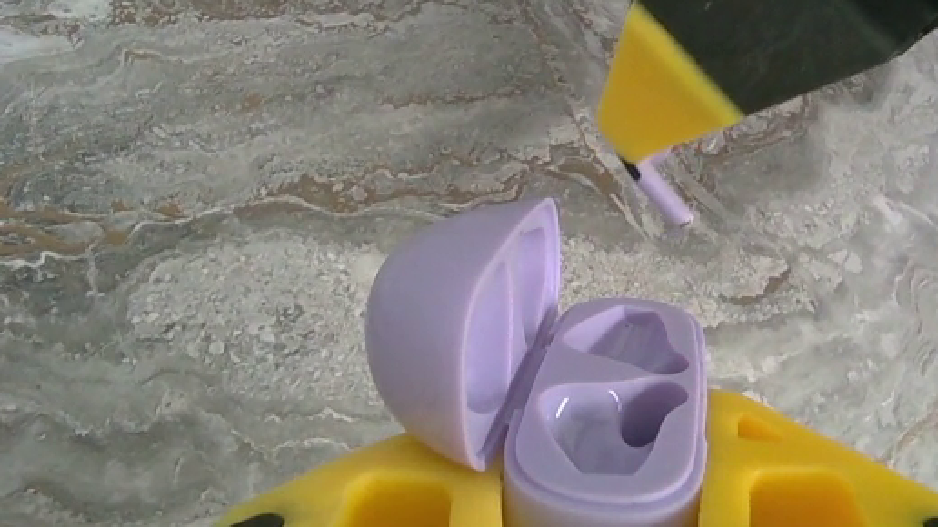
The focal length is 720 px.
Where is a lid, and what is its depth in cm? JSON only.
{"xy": [464, 297], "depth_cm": 6.9}
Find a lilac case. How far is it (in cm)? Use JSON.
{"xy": [589, 393], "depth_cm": 8.0}
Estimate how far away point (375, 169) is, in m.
0.251
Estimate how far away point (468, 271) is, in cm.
7.2
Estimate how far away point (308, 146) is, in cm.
24.6
